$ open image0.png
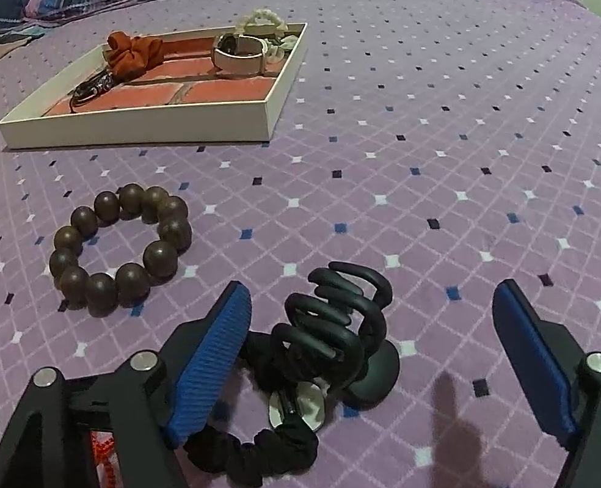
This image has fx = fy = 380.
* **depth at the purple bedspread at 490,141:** 26.4 cm.
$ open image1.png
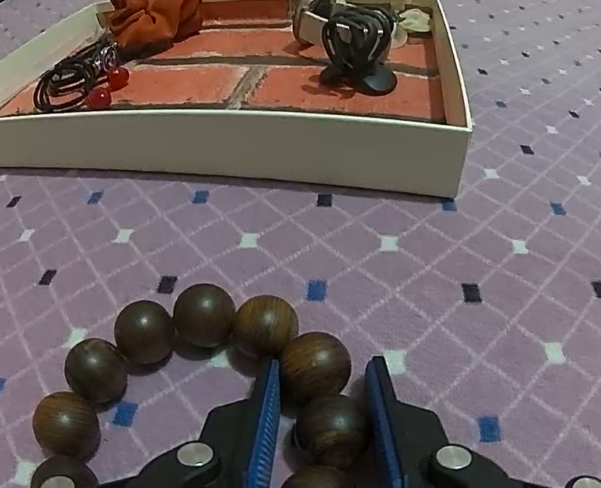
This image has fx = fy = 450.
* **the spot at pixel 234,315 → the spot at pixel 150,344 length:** 2.7 cm.
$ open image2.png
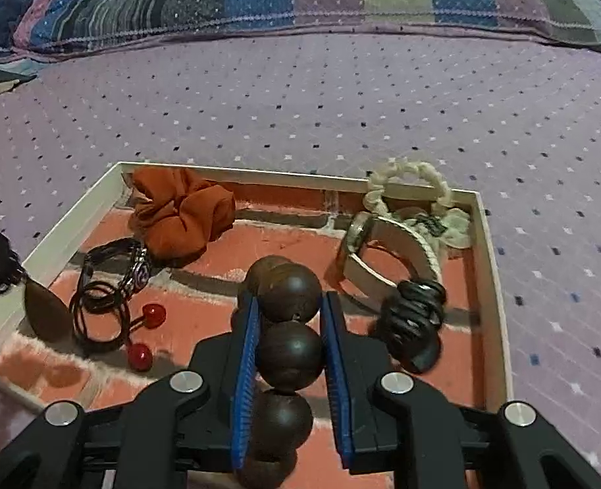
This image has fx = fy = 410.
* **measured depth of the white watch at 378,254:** 30.2 cm.
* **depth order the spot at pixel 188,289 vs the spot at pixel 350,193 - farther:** The spot at pixel 350,193.
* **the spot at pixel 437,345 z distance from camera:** 23.5 cm.
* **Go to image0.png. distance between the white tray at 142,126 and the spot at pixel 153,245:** 14.8 cm.
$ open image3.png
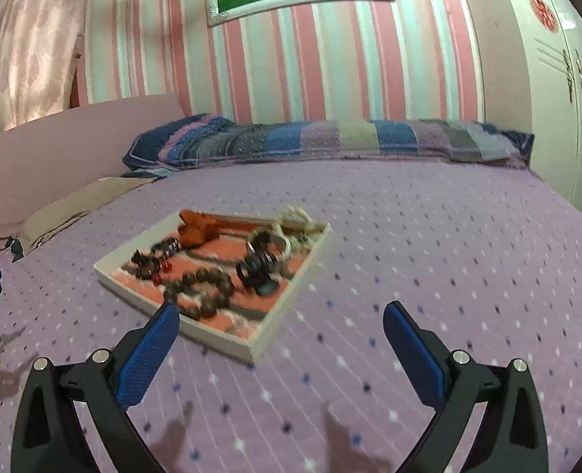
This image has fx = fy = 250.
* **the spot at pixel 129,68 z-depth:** 120.9 cm.
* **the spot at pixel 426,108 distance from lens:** 126.6 cm.
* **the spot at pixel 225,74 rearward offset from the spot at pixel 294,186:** 84.2 cm.
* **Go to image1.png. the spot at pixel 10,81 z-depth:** 29.5 cm.
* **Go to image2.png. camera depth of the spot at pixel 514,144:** 41.9 cm.
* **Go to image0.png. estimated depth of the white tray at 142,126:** 28.8 cm.
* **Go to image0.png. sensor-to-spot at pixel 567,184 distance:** 21.9 cm.
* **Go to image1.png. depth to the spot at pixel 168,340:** 12.6 cm.
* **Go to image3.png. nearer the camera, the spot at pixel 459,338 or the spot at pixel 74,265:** The spot at pixel 459,338.
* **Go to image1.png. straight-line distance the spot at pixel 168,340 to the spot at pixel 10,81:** 30.5 cm.
